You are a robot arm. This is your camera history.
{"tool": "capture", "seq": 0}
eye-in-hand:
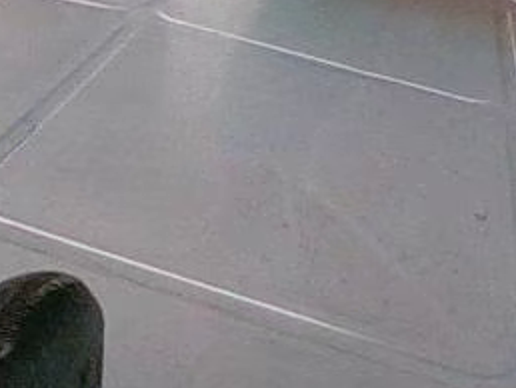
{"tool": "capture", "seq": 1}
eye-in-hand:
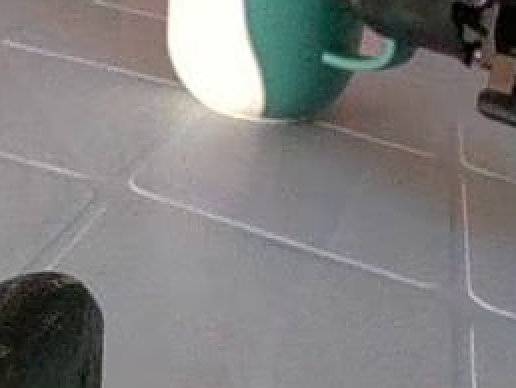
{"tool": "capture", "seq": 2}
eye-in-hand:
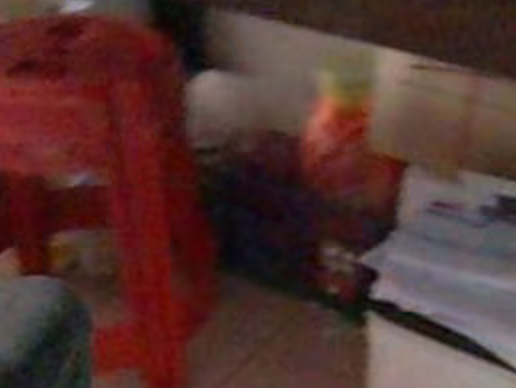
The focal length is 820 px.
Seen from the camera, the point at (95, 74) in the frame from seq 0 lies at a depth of 8.3 inches.
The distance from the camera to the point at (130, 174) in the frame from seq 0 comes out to 6.7 inches.
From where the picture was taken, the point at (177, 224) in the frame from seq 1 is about 9.5 inches away.
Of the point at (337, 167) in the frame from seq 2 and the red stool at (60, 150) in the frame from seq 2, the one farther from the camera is the point at (337, 167) in the frame from seq 2.
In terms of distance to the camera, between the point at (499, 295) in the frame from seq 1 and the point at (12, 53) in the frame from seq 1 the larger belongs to the point at (12, 53) in the frame from seq 1.
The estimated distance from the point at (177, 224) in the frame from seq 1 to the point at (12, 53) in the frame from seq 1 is 6.6 inches.
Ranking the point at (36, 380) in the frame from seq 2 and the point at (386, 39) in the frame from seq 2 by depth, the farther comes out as the point at (386, 39) in the frame from seq 2.
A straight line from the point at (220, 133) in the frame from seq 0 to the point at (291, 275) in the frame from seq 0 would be 2.1 inches long.
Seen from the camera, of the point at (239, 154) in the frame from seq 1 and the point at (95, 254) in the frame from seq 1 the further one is the point at (239, 154) in the frame from seq 1.
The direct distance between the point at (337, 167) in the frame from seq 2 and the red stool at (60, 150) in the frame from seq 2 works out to 17.8 inches.
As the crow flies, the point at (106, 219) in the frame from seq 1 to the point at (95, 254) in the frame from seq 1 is 0.9 inches.
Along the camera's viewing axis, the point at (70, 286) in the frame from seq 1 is 3.8 inches out.
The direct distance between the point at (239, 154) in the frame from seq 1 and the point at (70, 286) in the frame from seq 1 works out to 8.0 inches.
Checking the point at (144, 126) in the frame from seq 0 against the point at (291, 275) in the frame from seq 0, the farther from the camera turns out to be the point at (144, 126) in the frame from seq 0.
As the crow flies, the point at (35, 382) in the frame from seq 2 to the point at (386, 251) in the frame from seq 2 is 37.8 inches.
